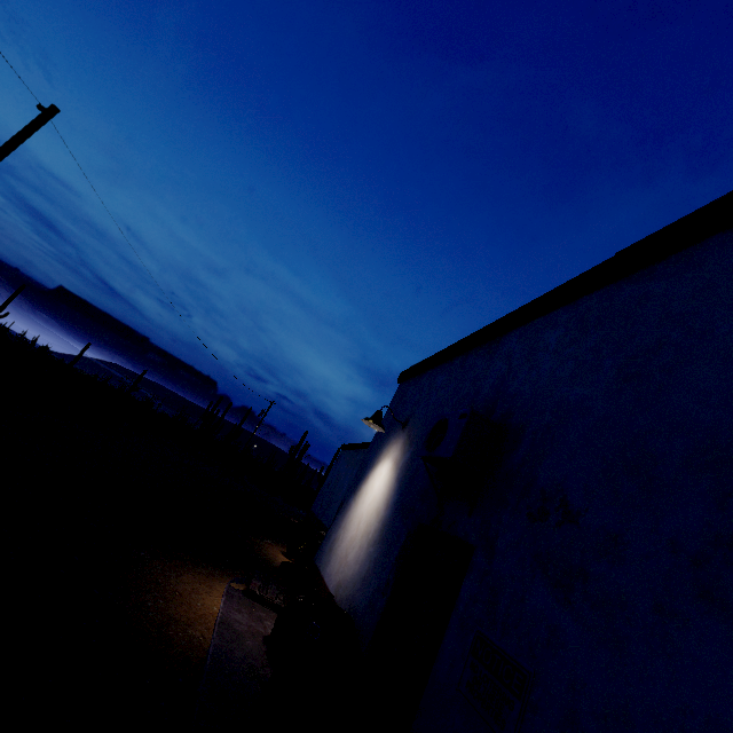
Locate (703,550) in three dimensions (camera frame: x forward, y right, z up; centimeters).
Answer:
(169, 156, -85)

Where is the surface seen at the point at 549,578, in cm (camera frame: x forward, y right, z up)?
(232, 116, -135)

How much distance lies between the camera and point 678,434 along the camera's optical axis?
2080 mm

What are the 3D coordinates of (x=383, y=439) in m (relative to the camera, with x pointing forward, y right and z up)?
(7.23, 0.33, -1.43)

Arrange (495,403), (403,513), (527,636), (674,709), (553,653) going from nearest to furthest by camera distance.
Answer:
(674,709), (553,653), (527,636), (495,403), (403,513)

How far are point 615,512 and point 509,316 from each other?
3.06 meters

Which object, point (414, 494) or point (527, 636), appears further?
point (414, 494)

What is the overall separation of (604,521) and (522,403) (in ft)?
5.01

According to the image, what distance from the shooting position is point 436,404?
18.5 feet

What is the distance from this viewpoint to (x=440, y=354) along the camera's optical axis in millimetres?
6566

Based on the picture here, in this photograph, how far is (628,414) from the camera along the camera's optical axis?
8.05 ft

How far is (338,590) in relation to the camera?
5.20 meters

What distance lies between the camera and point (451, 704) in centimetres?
247

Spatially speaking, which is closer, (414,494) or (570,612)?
(570,612)

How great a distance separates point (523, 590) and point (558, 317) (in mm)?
2654

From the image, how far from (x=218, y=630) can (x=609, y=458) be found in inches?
188

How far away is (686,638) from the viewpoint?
5.18ft

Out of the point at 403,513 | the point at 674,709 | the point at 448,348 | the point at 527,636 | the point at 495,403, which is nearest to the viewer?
the point at 674,709

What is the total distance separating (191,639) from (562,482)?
4240 millimetres

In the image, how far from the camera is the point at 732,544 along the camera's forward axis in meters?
1.61

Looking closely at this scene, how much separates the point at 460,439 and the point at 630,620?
5.95 feet

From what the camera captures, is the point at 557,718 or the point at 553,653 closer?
the point at 557,718

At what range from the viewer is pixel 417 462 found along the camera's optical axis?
5.14m
